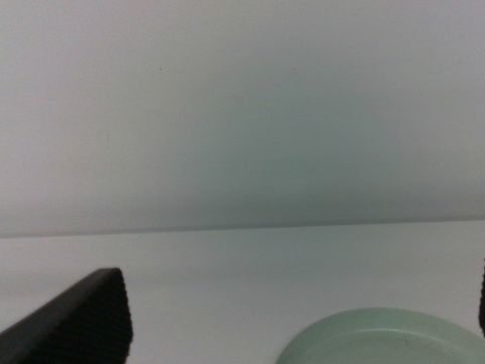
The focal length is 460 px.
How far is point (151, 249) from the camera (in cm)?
56.8
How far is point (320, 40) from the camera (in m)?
0.591
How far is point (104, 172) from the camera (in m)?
0.652
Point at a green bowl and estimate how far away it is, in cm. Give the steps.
Location: (386, 339)
Opposite edges: (295, 335), (477, 335)
Size in the image = 477 - 295 = 182 px
Actual size: about 15.8 cm
Distance from the camera = focal length * actual size / size in the image = 460 * 15.8 / 182 = 39.9 cm
